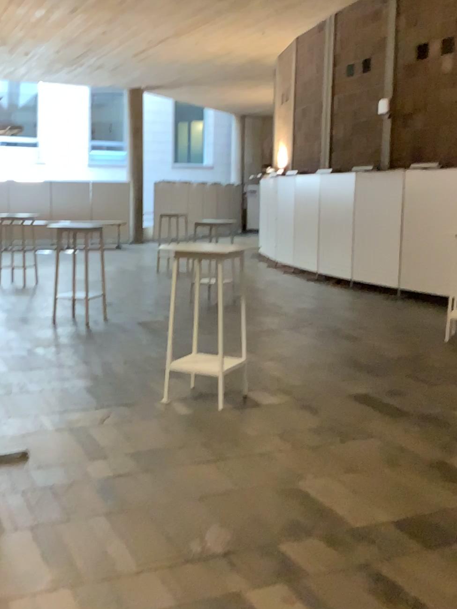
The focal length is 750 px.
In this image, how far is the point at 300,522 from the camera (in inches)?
142

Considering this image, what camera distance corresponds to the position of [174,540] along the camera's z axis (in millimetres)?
3406

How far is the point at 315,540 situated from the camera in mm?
3444

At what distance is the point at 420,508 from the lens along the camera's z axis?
3813 mm

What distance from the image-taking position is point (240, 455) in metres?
4.49

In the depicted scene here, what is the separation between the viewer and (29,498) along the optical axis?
381cm

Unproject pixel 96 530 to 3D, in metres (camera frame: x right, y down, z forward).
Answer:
(-0.61, 1.04, 3.49)

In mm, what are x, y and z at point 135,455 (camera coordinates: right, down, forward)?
(-551, 895, 4452)

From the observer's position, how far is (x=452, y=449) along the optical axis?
15.3 ft

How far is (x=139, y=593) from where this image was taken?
2966mm

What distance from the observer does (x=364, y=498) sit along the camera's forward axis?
393cm
